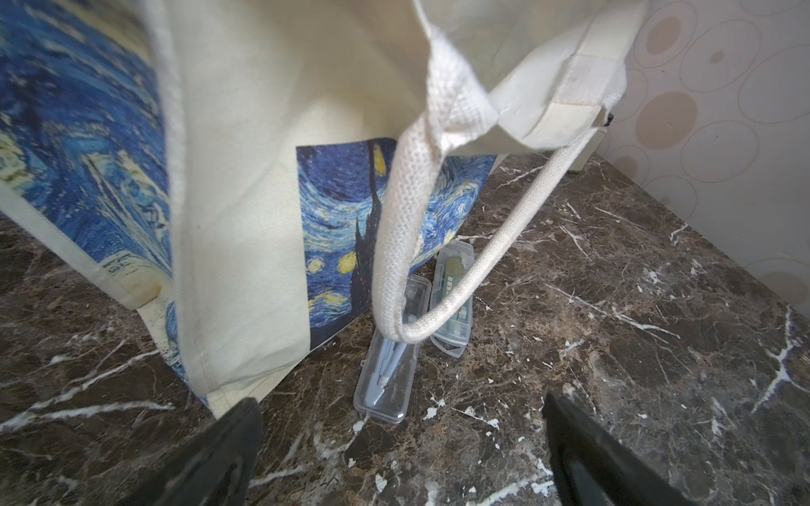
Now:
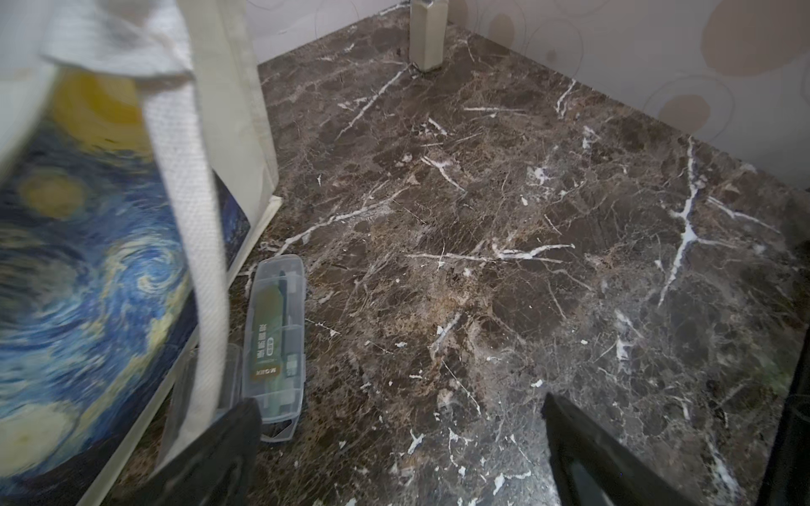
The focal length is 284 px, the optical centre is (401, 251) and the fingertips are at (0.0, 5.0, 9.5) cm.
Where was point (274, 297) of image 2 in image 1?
[458, 265]
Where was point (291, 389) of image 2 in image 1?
[461, 326]
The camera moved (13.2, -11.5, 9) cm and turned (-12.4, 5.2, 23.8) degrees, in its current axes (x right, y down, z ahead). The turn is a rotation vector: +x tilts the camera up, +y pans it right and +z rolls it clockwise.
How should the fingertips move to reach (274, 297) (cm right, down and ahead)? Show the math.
In image 1: (458, 265)
Lens distortion: small
Corrected for the turn = (458, 265) rotated by (12.4, -5.2, -23.8) degrees = (421, 186)
Parallax in x = 421 - 274 = 147 px
Pixels from centre = 421 - 401 = 20 px
Depth = (focal length * move right - pixels from centre * move ahead) / parallax = (284 * 13.2 - 20 * 9) / 147 = (3748.8 - 180) / 147 = 3568.8 / 147 = 24.3 cm
Right of the camera: about -10.9 cm
Down from the camera: about 3.6 cm
From the fingertips = (right, down, depth) - fingertips = (-10.9, 3.6, 24.3) - (0.0, 5.0, 9.5) = (-10.9, -1.4, 14.8) cm
Between the fingers? no
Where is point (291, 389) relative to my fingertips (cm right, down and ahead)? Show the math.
In image 1: (461, 326)
Lens distortion: small
Corrected for the turn = (461, 326) rotated by (12.4, -5.2, -23.8) degrees = (446, 240)
Parallax in x = 446 - 291 = 155 px
Pixels from centre = 446 - 401 = 45 px
Depth = (focal length * move right - pixels from centre * move ahead) / parallax = (284 * 13.2 - 45 * 9) / 155 = (3748.8 - 405) / 155 = 3343.8 / 155 = 21.6 cm
Right of the camera: about -8.4 cm
Down from the camera: about 9.8 cm
From the fingertips = (right, down, depth) - fingertips = (-8.4, 9.8, 21.6) - (0.0, 5.0, 9.5) = (-8.4, 4.8, 12.1) cm
Between the fingers? no
